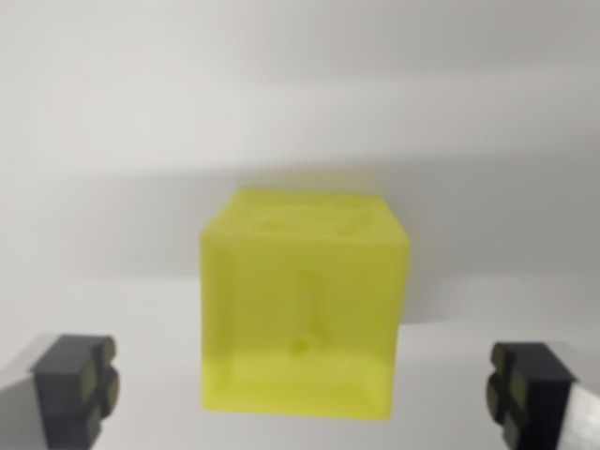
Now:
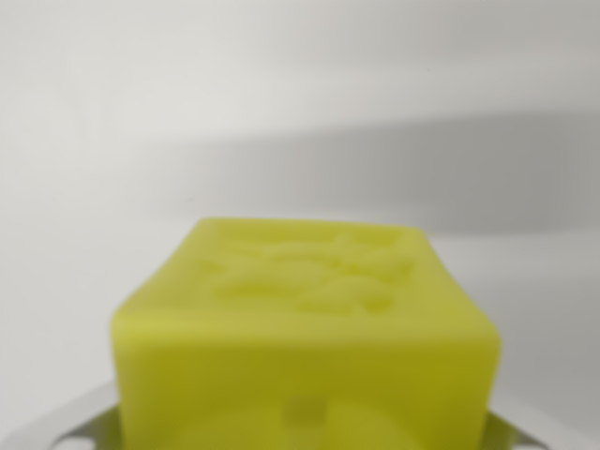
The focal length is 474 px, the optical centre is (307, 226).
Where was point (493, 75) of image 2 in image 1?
[571, 88]
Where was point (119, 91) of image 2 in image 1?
[31, 110]
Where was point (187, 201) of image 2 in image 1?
[132, 261]
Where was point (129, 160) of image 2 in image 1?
[50, 207]
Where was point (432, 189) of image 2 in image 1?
[478, 248]
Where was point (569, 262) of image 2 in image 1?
out of view
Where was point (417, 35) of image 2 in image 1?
[462, 29]
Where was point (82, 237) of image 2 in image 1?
out of view
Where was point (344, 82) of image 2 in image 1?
[354, 97]
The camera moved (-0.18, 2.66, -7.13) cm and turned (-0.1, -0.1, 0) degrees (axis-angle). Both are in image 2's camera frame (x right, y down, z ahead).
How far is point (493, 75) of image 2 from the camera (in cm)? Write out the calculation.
Match in image 1: (571, 88)
Lens distortion: small
With the camera's turn undone = (571, 88) rotated by (0.1, 0.1, 0) degrees = (572, 87)
Disparity in x = 572 - 493 = 79 px
Pixels from centre = 572 - 307 = 265 px
Depth = (focal length × move right - pixels from centre × move ahead) / disparity = (474 × (-0.18) - 265 × (-7.13)) / 79 = (-85.32 - (-1889.45)) / 79 = 1804.13 / 79 = 22.8 cm
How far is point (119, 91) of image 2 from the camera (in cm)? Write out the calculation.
Match in image 1: (31, 110)
Lens distortion: small
With the camera's turn undone = (31, 110) rotated by (0.1, 0.1, 0) degrees = (32, 109)
Disparity in x = 32 - 119 = -87 px
Pixels from centre = 32 - 307 = -275 px
Depth = (focal length × move right - pixels from centre × move ahead) / disparity = (474 × (-0.18) - (-275) × (-7.13)) / (-87) = (-85.32 - 1960.75) / (-87) = -2046.07 / (-87) = 23.5 cm
